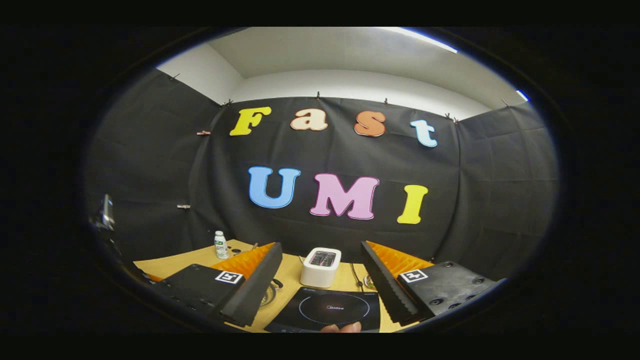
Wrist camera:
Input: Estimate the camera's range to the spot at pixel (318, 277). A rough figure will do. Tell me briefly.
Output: Maybe 19 inches.
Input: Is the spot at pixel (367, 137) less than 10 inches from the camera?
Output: No
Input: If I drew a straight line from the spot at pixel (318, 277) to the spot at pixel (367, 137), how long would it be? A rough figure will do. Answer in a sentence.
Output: The distance is about 32 inches.
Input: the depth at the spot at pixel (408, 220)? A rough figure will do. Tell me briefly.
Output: Somewhere near 29 inches.
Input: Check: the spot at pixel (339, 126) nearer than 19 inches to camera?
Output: No
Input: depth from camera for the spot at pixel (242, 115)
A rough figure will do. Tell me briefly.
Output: About 31 inches.
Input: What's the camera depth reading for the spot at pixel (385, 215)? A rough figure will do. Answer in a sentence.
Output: I'd estimate 29 inches.
